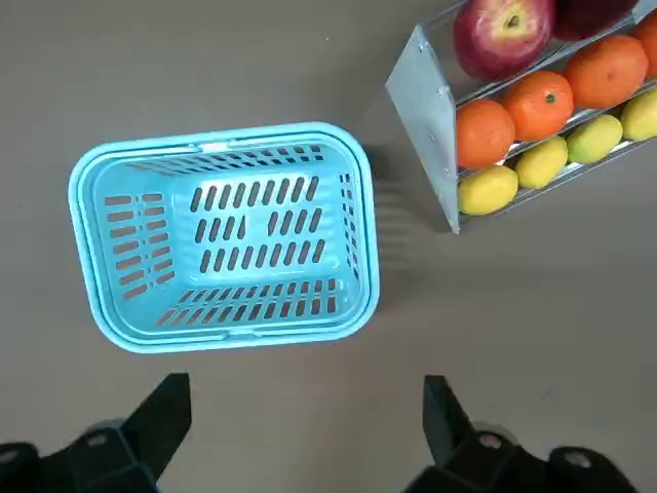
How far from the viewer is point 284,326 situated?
0.450 meters

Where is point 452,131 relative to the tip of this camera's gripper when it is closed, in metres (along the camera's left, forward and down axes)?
(-0.127, 0.230, -0.167)

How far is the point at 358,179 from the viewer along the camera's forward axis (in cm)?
41.0

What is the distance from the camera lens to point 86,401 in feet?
2.150

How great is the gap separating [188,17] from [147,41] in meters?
0.068

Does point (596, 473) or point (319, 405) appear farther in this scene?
point (319, 405)

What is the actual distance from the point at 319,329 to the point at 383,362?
0.776ft

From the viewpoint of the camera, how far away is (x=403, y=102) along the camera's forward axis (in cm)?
51.0

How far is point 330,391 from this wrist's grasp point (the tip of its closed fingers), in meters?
0.519

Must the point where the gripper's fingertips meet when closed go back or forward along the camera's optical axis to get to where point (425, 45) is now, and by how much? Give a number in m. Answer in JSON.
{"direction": "forward", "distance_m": 0.193}

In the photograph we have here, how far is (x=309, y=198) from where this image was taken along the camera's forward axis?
591mm

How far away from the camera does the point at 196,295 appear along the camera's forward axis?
1.882ft

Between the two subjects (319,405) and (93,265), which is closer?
(93,265)

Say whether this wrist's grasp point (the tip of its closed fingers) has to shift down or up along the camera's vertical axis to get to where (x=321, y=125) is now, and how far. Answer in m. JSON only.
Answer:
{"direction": "up", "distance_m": 0.178}

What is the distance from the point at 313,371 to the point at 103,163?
0.418 meters

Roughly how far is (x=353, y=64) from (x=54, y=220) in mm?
506

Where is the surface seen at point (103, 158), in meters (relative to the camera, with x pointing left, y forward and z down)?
(0.238, 0.415, -0.098)

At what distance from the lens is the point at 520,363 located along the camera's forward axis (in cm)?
63.0

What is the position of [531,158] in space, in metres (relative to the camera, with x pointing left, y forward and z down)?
(-0.269, 0.530, -0.125)

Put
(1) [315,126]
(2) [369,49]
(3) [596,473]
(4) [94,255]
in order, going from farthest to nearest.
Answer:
(2) [369,49]
(4) [94,255]
(1) [315,126]
(3) [596,473]

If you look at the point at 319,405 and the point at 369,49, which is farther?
the point at 319,405

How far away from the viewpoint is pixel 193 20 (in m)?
0.552

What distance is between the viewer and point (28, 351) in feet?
2.107

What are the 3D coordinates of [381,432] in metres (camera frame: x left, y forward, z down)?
(-0.084, 0.655, 0.299)

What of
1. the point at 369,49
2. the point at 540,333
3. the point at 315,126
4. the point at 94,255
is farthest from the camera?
the point at 540,333

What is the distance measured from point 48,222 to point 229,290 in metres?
0.302

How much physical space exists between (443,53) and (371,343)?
420mm
